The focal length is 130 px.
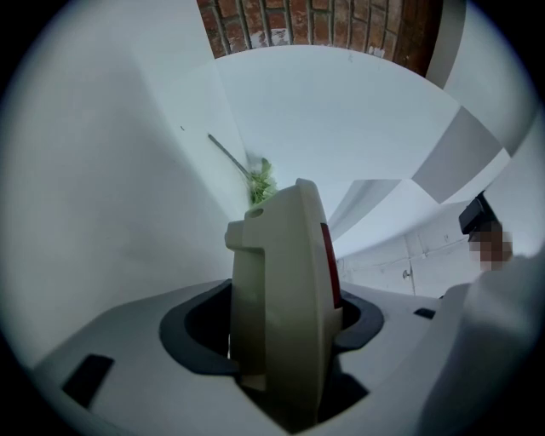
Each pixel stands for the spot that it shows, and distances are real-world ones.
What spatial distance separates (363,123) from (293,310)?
0.400 m

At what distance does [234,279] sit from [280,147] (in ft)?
1.141

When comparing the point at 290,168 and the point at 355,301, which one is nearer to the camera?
the point at 355,301

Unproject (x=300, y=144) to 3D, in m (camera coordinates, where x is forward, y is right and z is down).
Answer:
(0.319, 0.076, -0.199)

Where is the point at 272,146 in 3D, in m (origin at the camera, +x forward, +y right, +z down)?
(0.332, 0.002, -0.195)

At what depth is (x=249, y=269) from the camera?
85mm

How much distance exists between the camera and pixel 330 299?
6.0 cm

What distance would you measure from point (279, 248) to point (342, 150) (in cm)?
38.3

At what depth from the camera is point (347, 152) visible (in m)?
0.327

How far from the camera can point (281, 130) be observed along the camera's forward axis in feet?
0.941

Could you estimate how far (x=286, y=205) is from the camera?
0.265 feet

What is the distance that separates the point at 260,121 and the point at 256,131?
0.097 ft

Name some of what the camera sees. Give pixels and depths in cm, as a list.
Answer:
- telephone [281,297]: 6.6 cm

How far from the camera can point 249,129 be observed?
284 millimetres

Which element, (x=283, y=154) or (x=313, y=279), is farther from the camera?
(x=283, y=154)

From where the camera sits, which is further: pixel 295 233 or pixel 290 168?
pixel 290 168

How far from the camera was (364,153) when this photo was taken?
12.56 inches

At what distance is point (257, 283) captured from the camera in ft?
0.262
